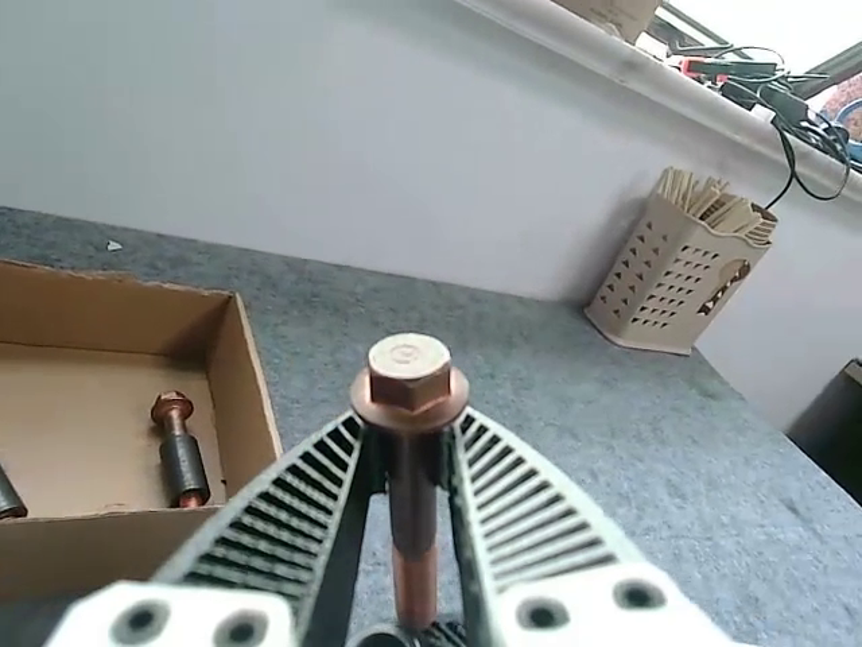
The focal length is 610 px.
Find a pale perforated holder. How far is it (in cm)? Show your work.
Location: (678, 270)
Edge pixels: (637, 348), (706, 226)
Span in the image = √((706 − 637)² + (348 − 226)²) = 140 px
True span ≈ 15.2 cm
Depth = focal length × true span ÷ span in the image = 610 × 15.2 ÷ 140 = 66.2 cm
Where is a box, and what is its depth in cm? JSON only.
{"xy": [94, 344], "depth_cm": 34.0}
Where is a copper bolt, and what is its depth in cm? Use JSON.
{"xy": [408, 394], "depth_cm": 11.1}
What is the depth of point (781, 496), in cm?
55.0
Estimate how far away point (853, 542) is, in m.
0.537
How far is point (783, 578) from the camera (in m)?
0.446
